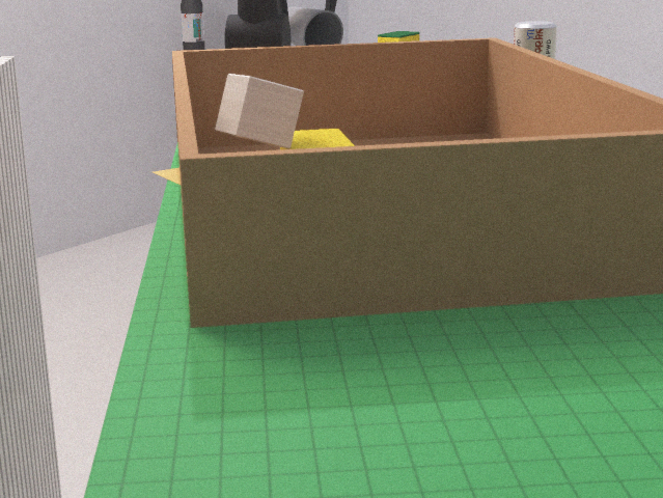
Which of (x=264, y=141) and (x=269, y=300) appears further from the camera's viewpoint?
(x=264, y=141)

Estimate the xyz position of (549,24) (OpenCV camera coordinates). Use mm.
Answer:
(272, -281, 1330)

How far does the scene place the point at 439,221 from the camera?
74.2 cm

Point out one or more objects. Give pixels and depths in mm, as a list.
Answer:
- cube (259, 110): 1082 mm
- cup (318, 28): 1750 mm

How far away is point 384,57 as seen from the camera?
1.295m

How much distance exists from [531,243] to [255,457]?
0.956 ft

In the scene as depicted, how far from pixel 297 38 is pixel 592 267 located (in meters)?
1.015

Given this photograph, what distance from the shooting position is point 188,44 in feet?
9.396

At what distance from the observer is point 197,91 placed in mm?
1273

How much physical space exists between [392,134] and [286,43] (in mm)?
181

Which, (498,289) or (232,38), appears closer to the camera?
(498,289)

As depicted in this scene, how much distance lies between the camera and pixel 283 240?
729 mm

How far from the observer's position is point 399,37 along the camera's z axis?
2.916m

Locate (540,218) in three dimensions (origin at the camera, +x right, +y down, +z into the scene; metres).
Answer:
(0.147, -0.022, 0.753)

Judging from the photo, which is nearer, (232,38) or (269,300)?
(269,300)

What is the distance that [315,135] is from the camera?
1.160 metres

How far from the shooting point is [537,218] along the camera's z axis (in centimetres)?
75.2

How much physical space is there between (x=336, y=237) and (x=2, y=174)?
697mm
